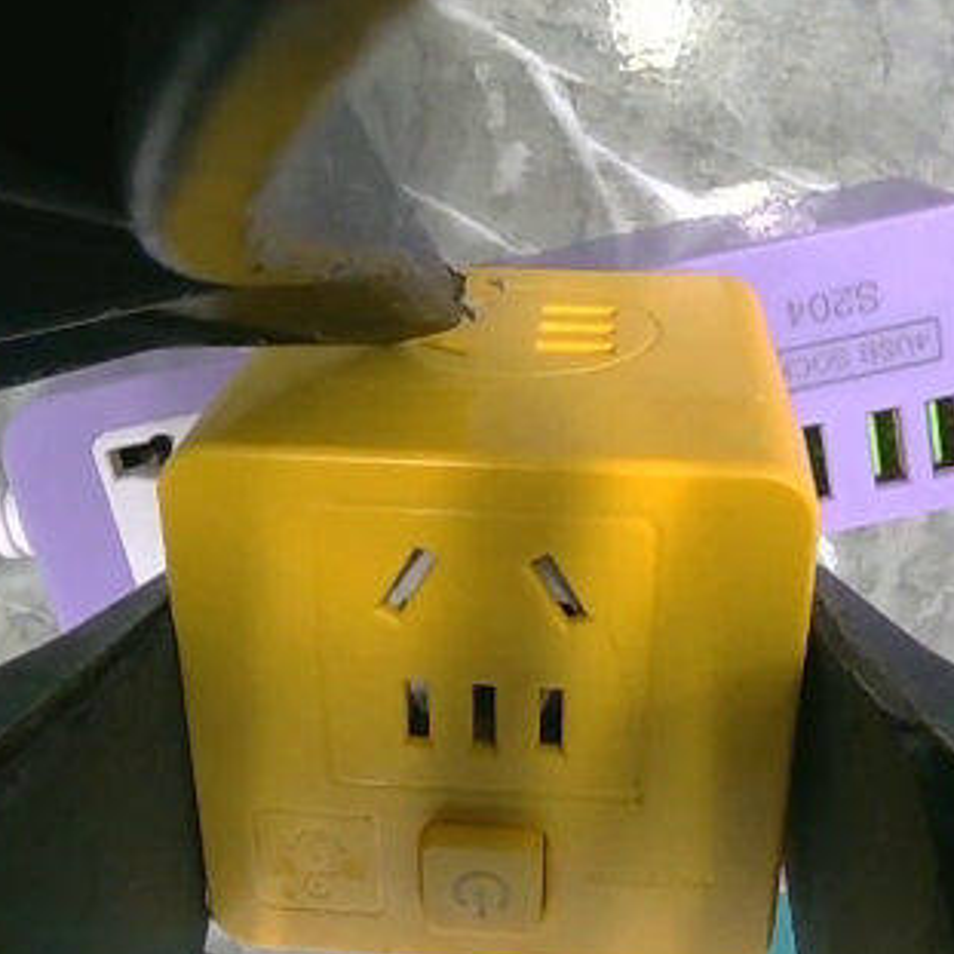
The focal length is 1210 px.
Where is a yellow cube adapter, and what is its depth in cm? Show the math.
Pixel: (492, 565)
Endpoints: (177, 614), (805, 626)
Apparent size = √((805 − 177)² + (626 − 614)²) = 628 px
True size ≈ 5.6 cm
Distance = focal length × true size / apparent size = 1210 × 5.6 / 628 = 10.8 cm
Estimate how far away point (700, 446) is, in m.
0.104
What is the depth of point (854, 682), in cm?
9.5
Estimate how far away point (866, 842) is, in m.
0.082
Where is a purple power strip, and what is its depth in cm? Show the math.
Pixel: (884, 280)
Endpoints: (770, 210), (837, 528)
Apparent size = √((837 − 770)² + (528 − 210)²) = 325 px
True size ≈ 5.2 cm
Distance = focal length × true size / apparent size = 1210 × 5.2 / 325 = 19.4 cm
